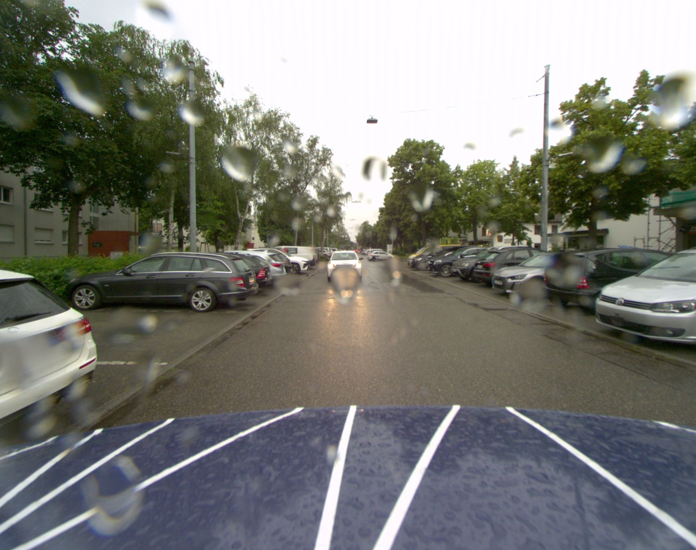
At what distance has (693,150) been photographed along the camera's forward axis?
34.1ft

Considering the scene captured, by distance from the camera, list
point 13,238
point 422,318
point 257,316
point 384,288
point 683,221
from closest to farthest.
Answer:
point 422,318, point 257,316, point 384,288, point 683,221, point 13,238

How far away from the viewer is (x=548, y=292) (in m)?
8.12

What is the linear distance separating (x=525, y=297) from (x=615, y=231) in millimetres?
26001

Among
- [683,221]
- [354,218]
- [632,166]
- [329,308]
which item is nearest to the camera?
[329,308]

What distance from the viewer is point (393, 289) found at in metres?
12.9

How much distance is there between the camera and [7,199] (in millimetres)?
21447

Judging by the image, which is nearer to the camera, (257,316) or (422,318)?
(422,318)

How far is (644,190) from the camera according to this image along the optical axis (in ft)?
59.6

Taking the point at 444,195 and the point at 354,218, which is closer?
the point at 444,195

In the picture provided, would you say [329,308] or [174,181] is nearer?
[329,308]

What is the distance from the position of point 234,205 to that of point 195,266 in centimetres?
3111

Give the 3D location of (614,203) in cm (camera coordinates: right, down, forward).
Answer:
(1700, -455, 1879)

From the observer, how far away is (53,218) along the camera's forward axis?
25.7 meters

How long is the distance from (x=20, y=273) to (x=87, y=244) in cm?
2950

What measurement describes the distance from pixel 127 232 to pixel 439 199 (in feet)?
104

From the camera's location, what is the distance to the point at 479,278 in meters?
12.5

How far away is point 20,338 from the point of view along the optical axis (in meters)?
2.50

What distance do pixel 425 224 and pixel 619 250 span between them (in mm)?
17312

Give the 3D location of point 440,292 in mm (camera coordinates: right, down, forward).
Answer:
(3691, 657, 12114)

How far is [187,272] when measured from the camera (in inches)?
299

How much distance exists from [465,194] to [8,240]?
3966cm

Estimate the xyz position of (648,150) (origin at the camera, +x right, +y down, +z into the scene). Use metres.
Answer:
(14.84, -6.15, 14.30)
